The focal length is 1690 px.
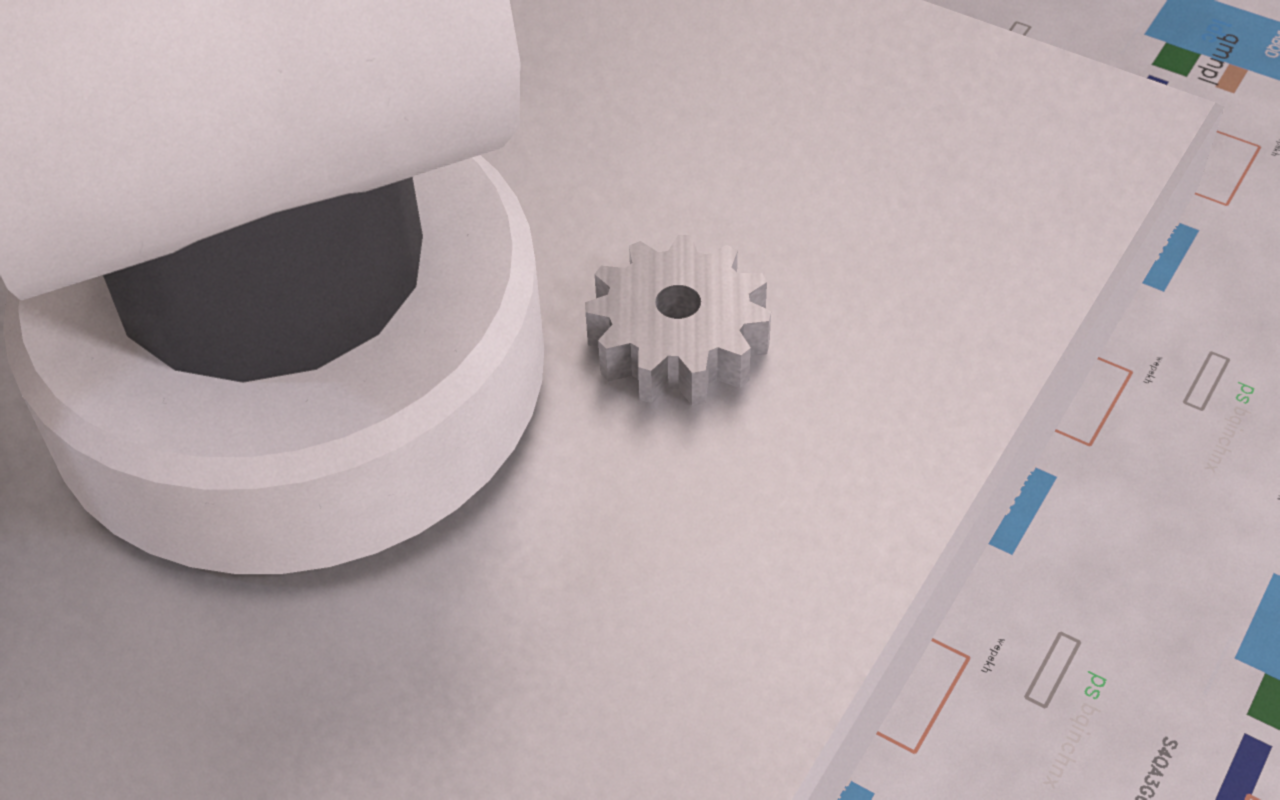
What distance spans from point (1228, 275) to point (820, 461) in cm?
99.1

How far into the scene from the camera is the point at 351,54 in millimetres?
251

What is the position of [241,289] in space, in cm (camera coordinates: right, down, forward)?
(-6.8, -1.9, 28.8)

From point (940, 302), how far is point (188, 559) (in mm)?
163

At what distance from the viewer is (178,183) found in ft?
0.830

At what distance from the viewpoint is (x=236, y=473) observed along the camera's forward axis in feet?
0.968

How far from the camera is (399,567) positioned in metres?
0.321

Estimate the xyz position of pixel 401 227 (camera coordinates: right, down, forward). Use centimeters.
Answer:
(-4.3, -3.1, 30.6)

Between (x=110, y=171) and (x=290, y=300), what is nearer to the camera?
(x=110, y=171)

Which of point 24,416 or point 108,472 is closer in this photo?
point 108,472

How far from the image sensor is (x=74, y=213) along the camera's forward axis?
249mm

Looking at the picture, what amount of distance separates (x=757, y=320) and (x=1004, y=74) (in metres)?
0.108

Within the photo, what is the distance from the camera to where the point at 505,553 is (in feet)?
1.059

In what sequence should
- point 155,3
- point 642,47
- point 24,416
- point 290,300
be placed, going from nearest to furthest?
point 155,3 → point 290,300 → point 24,416 → point 642,47

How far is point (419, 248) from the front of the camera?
0.323 m

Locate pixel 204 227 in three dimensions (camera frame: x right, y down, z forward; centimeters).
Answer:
(-6.8, -2.7, 26.5)

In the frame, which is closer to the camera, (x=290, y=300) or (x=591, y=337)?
(x=290, y=300)

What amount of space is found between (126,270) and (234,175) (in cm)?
4.4

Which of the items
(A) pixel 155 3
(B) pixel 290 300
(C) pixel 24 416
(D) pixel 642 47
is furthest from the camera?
(D) pixel 642 47

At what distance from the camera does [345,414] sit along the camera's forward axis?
0.985 feet

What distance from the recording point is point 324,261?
291 millimetres

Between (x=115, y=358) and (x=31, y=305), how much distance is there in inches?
0.90

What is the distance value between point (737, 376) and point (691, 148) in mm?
72
